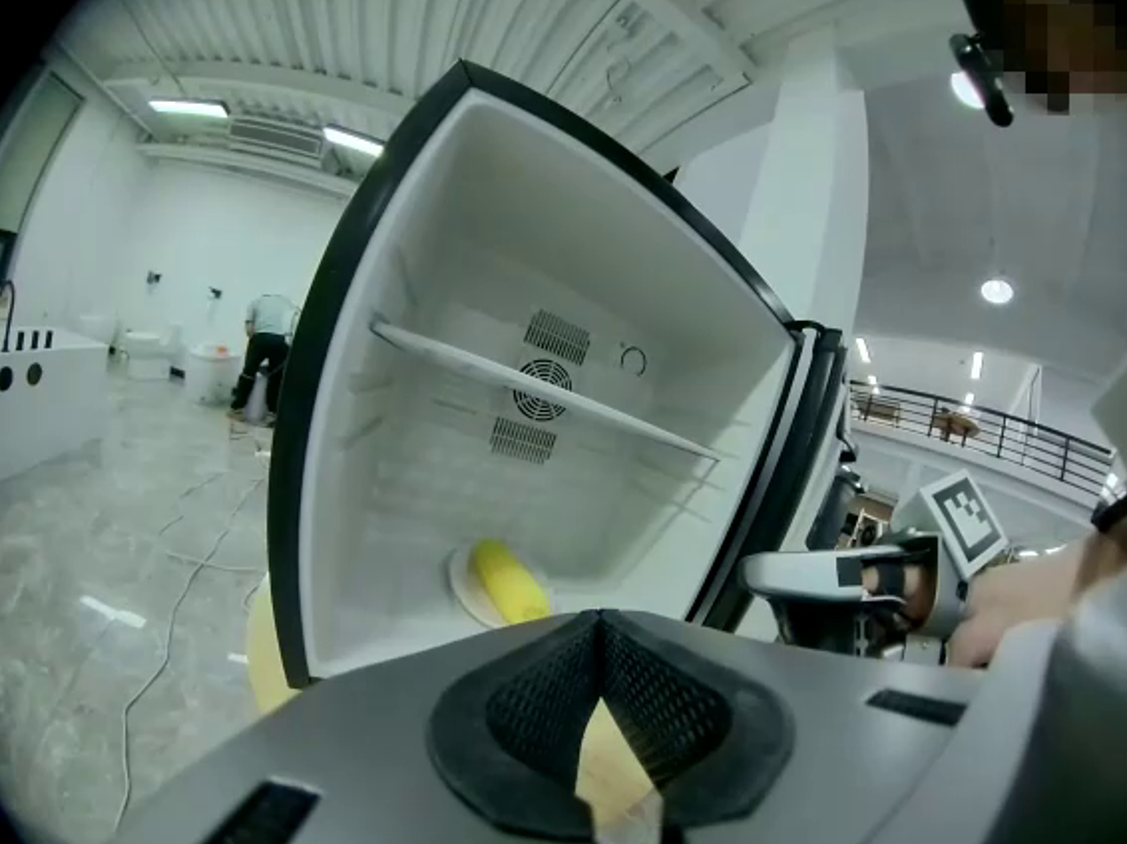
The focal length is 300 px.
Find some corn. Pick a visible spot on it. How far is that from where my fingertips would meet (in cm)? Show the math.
Where the fingertips would meet: at (612, 605), depth ≈ 11.0 cm
Corn: at (508, 584), depth ≈ 32.4 cm
Ahead = object depth - fingertip depth = 32.4 - 11.0 = 21.4 cm
Right of the fingertips ≈ -10.3 cm
Down from the fingertips ≈ 8.0 cm
Distance = √(ahead² + right² + down²) = √(21.4² + (-10.3)² + 8.0²) = 25.1 cm
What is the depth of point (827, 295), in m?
0.433
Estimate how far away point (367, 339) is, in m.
0.153
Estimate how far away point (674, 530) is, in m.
0.382
